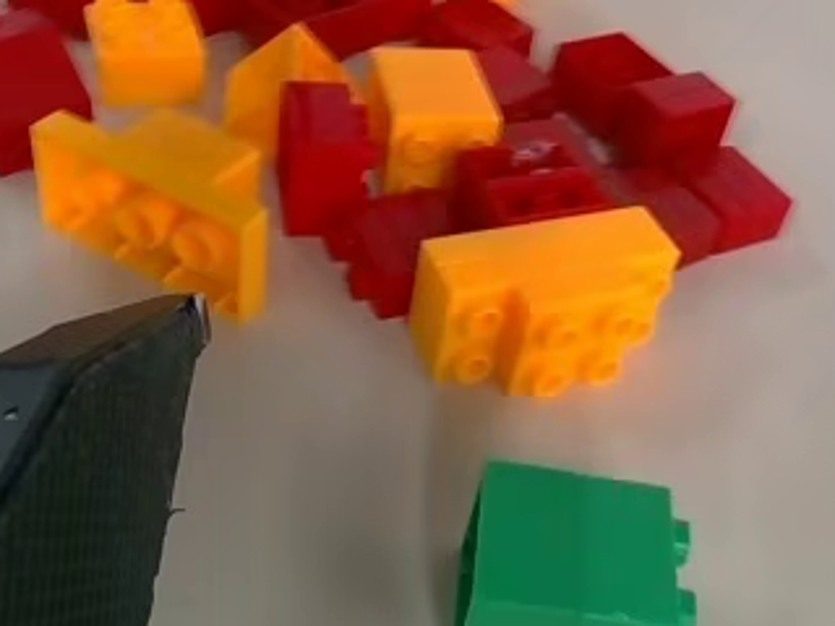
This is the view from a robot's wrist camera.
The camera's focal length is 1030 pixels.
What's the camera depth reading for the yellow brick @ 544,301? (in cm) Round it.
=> 23 cm
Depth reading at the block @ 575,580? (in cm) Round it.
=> 18 cm
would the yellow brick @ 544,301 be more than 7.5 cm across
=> No
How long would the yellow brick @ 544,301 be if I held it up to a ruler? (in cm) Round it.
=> 6 cm
